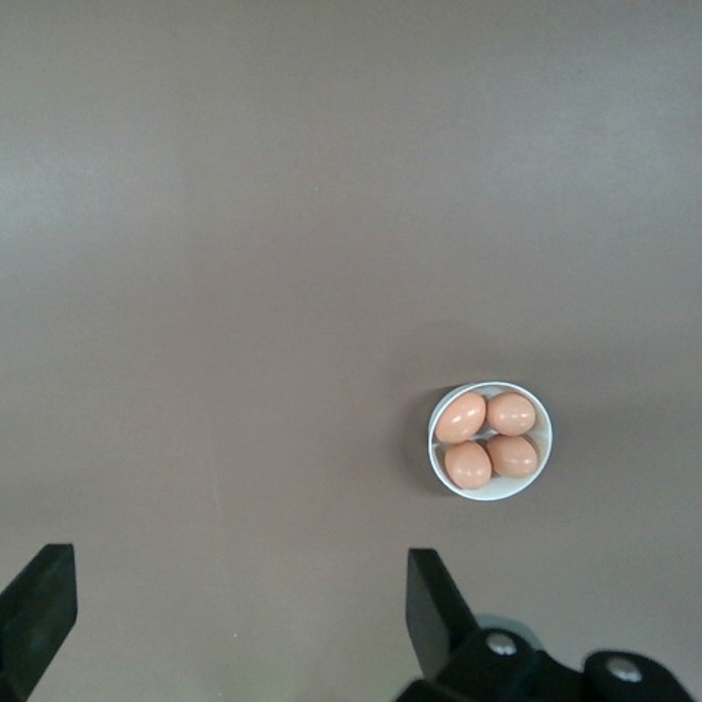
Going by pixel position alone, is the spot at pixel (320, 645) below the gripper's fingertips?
yes
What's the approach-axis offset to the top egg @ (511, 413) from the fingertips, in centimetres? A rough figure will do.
36 cm
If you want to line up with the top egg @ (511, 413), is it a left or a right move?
right
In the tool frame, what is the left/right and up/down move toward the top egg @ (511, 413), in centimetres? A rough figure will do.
right 23 cm / down 4 cm
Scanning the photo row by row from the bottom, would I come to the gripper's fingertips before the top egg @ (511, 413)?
yes
